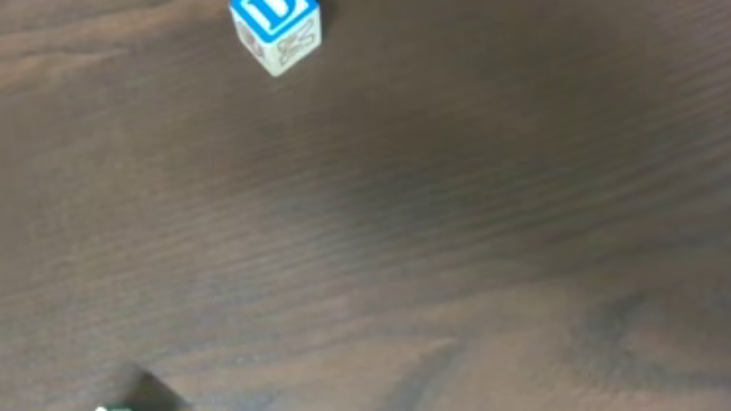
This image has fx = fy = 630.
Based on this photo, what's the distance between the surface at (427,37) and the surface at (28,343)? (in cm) The actual distance between the surface at (427,37) and the surface at (28,343) is close to 23.3 centimeters.
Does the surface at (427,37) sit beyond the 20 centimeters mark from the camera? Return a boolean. true
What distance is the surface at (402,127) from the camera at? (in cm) Seen from the camera, the surface at (402,127) lies at a depth of 29.8 centimeters.
